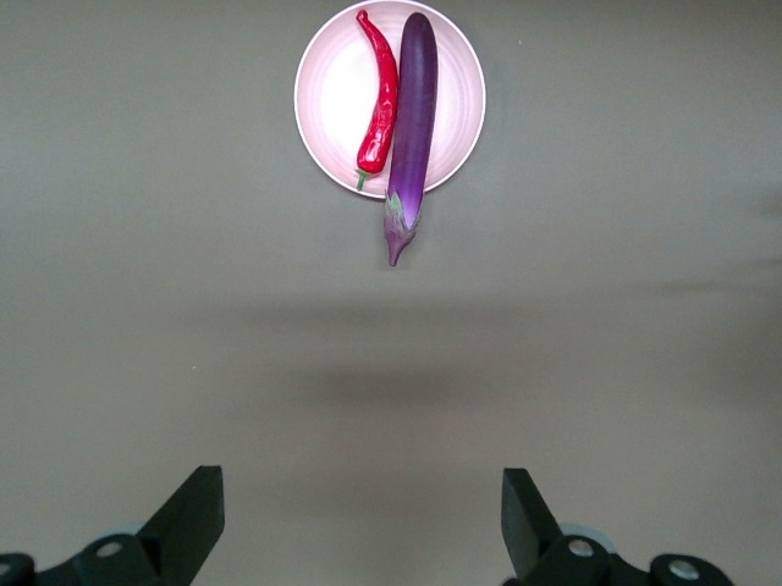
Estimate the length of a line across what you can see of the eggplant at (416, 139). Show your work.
Real size ~ 3.5 cm
Edges: (395, 138), (430, 141)
Size in pixels = sqrt((430 - 395)**2 + (141 - 138)**2) = 35 px
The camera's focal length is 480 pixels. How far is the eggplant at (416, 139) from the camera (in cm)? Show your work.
Distance from the camera = focal length * real size / size in pixels = 480 * 3.5 / 35 = 48.0 cm
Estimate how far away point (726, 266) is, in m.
0.533
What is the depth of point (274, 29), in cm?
49.7
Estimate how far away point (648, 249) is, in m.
0.530
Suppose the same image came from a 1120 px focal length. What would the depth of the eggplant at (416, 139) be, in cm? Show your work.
Distance from the camera = focal length * real size / size in pixels = 1120 * 3.5 / 35 = 112.0 cm
